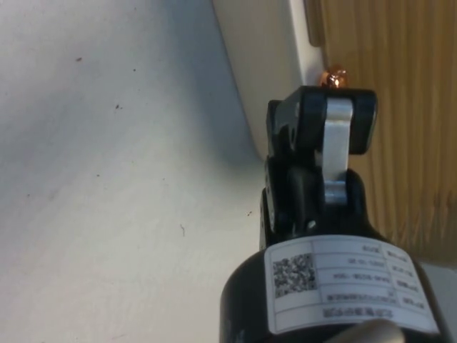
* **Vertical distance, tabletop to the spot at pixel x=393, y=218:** 168 millimeters
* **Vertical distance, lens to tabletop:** 320 millimeters
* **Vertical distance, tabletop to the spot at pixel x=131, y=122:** 0 millimeters
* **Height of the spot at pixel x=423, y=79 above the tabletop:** 186 millimeters
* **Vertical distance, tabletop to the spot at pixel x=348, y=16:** 149 millimeters
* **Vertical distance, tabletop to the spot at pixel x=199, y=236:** 0 millimeters
